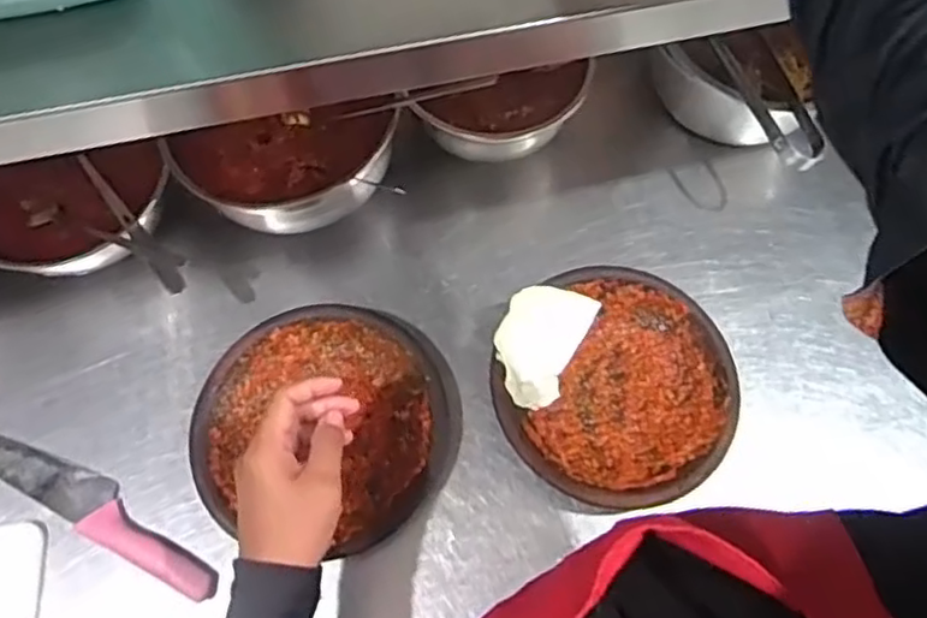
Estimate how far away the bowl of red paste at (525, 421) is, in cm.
64.2
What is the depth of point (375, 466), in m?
0.616
